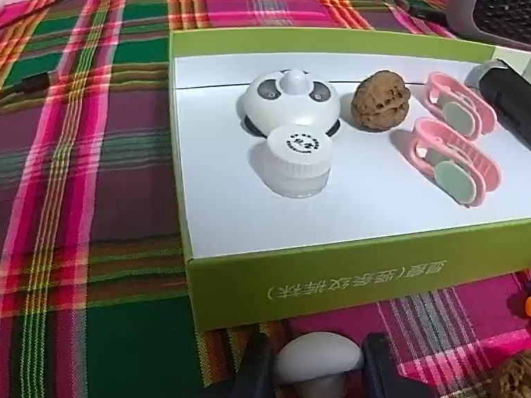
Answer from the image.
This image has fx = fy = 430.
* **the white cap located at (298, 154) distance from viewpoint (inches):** 6.3
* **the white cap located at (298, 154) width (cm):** 2.5
